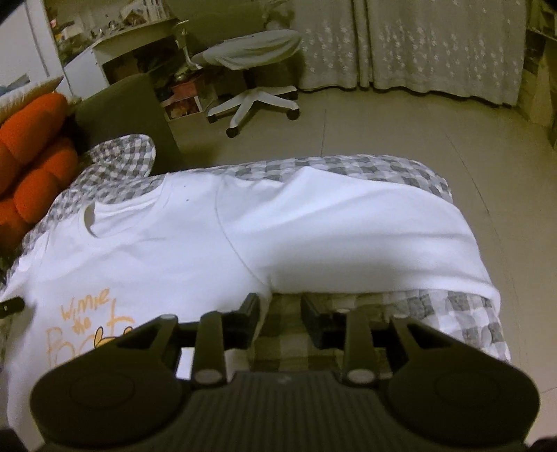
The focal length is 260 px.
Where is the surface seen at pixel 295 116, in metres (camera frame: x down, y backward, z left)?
(-0.651, -1.256, -0.057)

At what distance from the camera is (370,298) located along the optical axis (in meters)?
0.168

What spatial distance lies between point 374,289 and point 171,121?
195.9cm

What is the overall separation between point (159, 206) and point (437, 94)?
191.4cm

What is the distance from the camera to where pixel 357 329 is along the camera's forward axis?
3.19 inches

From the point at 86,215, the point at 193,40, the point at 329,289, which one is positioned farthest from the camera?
the point at 193,40

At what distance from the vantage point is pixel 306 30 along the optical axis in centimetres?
119.5

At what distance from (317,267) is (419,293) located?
78mm

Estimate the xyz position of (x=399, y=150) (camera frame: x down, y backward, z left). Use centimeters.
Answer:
(-38.1, -98.3, -49.0)

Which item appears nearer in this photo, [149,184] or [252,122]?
[149,184]

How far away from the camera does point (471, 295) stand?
15.8cm

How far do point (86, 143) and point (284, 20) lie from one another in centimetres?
139.6

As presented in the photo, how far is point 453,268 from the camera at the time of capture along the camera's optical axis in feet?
0.563

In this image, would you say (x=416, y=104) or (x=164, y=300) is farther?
(x=416, y=104)

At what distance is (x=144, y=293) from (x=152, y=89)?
622 mm

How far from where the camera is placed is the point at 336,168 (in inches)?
10.68

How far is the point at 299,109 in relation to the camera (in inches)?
53.13

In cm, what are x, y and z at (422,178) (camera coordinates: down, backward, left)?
(-6.7, -24.9, -15.0)

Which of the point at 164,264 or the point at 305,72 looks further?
the point at 305,72

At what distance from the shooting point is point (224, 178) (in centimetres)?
26.2

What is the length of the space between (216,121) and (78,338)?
1521 mm

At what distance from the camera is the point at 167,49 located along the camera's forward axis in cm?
132.8

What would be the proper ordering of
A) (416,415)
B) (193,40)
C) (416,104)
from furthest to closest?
(416,104) > (193,40) > (416,415)
